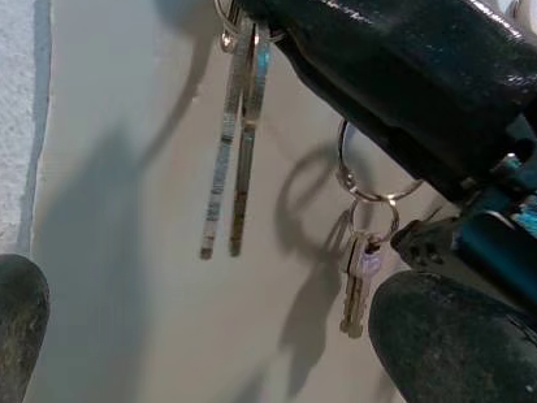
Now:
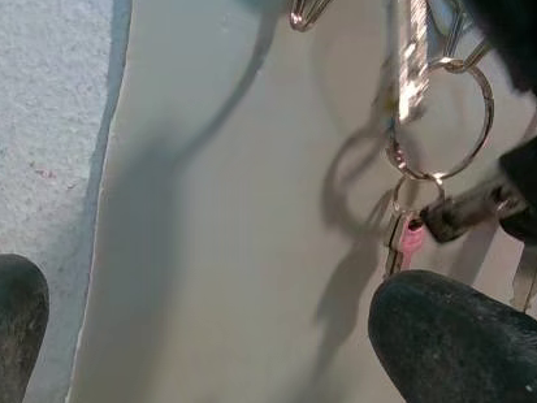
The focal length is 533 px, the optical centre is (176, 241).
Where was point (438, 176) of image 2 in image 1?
[391, 197]
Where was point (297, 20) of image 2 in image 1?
[227, 41]
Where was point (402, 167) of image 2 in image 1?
[353, 190]
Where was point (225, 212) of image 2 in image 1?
[171, 249]
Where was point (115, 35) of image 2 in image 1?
[35, 69]
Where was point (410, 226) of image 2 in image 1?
[367, 250]
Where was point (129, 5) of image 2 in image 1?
[49, 37]
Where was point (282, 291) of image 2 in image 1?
[239, 326]
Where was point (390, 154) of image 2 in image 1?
[340, 178]
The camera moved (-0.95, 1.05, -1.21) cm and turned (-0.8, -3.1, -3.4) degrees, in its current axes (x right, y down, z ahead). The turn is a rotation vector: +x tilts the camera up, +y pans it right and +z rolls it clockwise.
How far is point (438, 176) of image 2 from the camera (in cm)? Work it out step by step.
In image 1: (391, 197)
Lens distortion: small
With the camera's turn undone = (391, 197) rotated by (0.8, 3.1, 3.4) degrees = (428, 202)
Disparity in y = 202 − 176 = 26 px
Pixels from centre = 202 − 241 = -39 px
Depth = (focal length × move down − pixels from centre × move ahead) ÷ disparity = (533 × 1.05 − (-39) × (-1.21)) ÷ 26 = (559.65 − 47.19) ÷ 26 = 512.46 ÷ 26 = 19.7 cm
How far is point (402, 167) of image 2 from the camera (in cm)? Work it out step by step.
In image 1: (353, 190)
Lens distortion: small
With the camera's turn undone = (353, 190) rotated by (0.8, 3.1, 3.4) degrees = (389, 193)
Disparity in y = 193 − 167 = 26 px
Pixels from centre = 193 − 241 = -48 px
Depth = (focal length × move down − pixels from centre × move ahead) ÷ disparity = (533 × 1.05 − (-48) × (-1.21)) ÷ 26 = (559.65 − 58.08) ÷ 26 = 501.57 ÷ 26 = 19.3 cm
